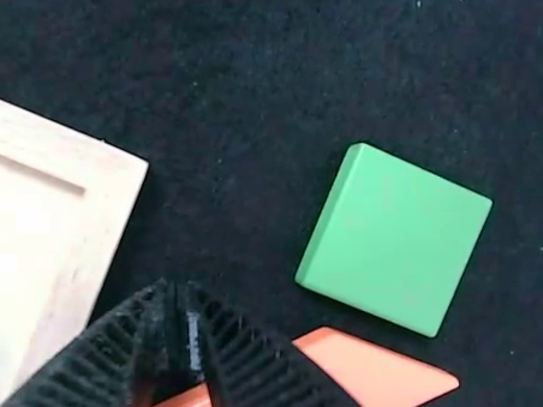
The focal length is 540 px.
| the orange parallelogram near x=379, y=376 observed depth | 5.2 inches |
| sensor-to-point at x=508, y=65 distance | 5.7 inches |
| Euclidean the green square near x=395, y=238–the orange parallelogram near x=379, y=376 | 1.3 inches |
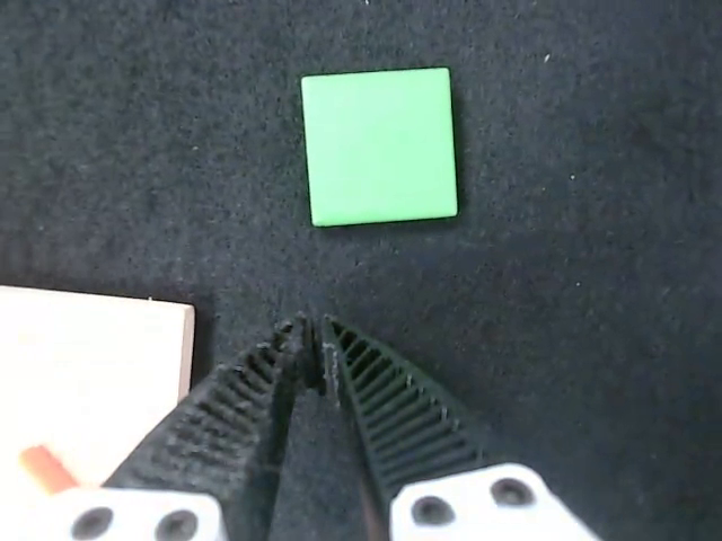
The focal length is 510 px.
| the point at x=652, y=157 observed depth | 5.3 inches |
| sensor-to-green square near x=381, y=144 distance | 4.9 inches |
| Euclidean the green square near x=381, y=144–the point at x=125, y=140 | 2.6 inches |
